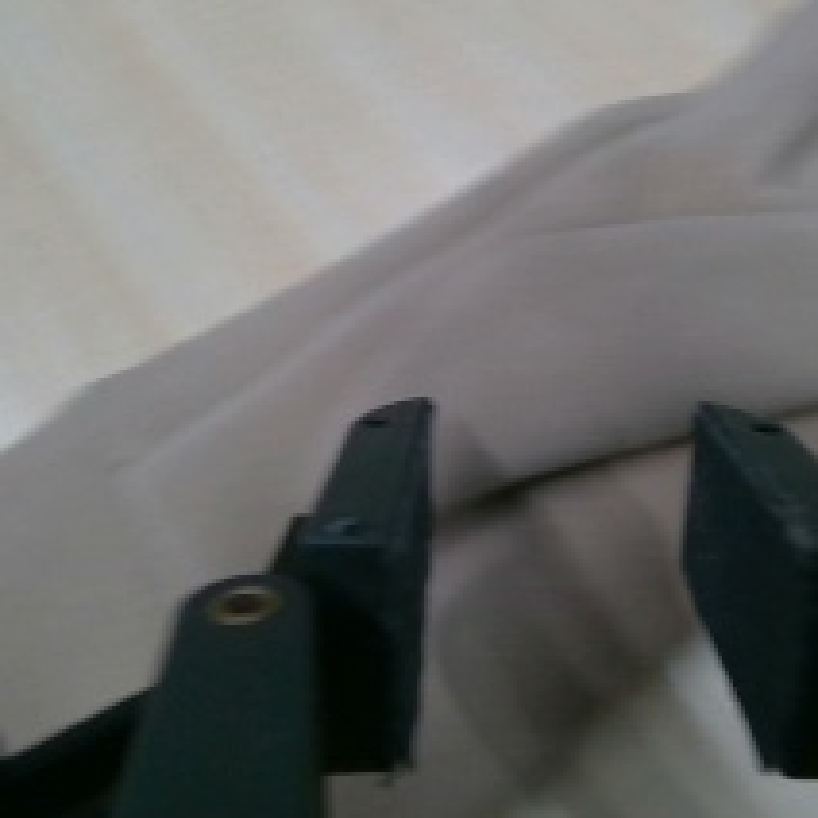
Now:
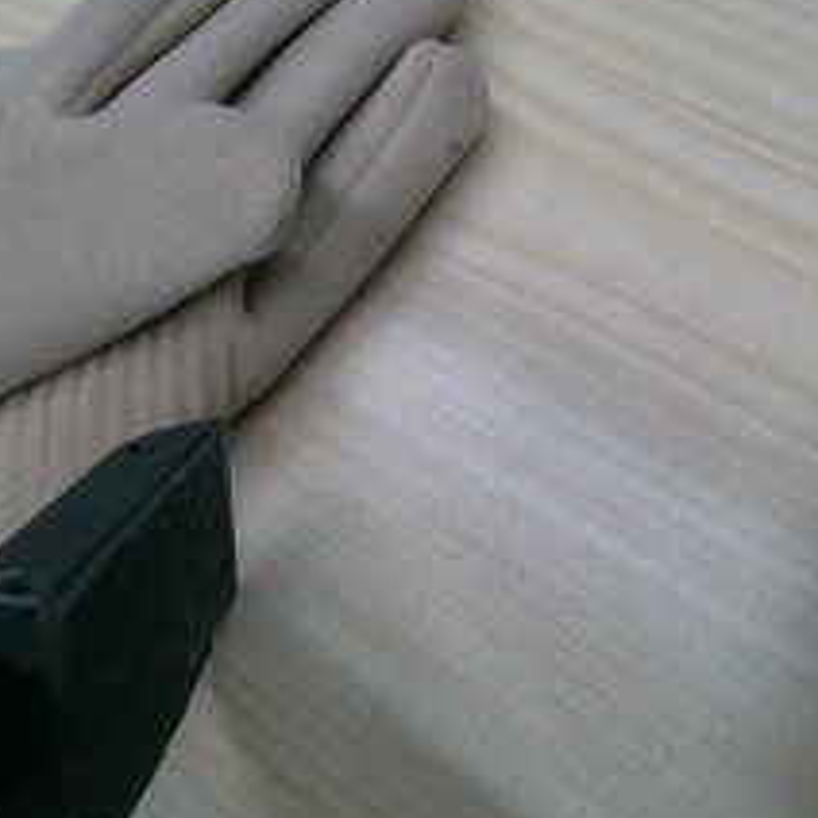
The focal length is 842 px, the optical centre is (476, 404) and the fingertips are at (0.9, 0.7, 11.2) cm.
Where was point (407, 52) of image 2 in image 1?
out of view
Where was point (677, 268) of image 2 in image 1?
out of view
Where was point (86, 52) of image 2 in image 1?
[778, 129]
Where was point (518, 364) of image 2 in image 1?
out of view
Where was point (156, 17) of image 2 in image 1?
out of view
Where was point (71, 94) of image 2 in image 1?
[766, 164]
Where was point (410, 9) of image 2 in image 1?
out of view
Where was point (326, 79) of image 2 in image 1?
out of view
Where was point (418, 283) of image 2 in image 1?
out of view
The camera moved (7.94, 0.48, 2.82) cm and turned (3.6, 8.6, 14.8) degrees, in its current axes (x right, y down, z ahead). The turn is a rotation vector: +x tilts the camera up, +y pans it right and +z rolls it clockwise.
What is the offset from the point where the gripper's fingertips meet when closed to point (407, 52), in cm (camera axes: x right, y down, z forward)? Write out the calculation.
Same point in image 1: out of view, so can't triangulate
Depth ≈ 14.1 cm
Right of the camera = (x − centre x) × depth ÷ focal length = (407 − 476) × 14.1 ÷ 842 = -1.2 cm
Down from the camera = (y − centre y) × depth ÷ focal length = (52 − 404) × 14.1 ÷ 842 = -5.9 cm
From the fingertips = (right, down, depth) − fingertips = (-1.2, -5.9, 14.1) − (0.9, 0.7, 11.2) = (-2.1, -6.6, 2.9) cm
Is that point where the fingertips would close? no
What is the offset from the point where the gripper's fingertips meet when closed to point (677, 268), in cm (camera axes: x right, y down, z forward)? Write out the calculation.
Same point in image 1: out of view, so can't triangulate
Depth ≈ 13.1 cm
Right of the camera = (x − centre x) × depth ÷ focal length = (677 − 476) × 13.1 ÷ 842 = 3.1 cm
Down from the camera = (y − centre y) × depth ÷ focal length = (268 − 404) × 13.1 ÷ 842 = -2.1 cm
From the fingertips = (right, down, depth) − fingertips = (3.1, -2.1, 13.1) − (0.9, 0.7, 11.2) = (2.2, -2.8, 1.9) cm
Is that point where the fingertips would close? no
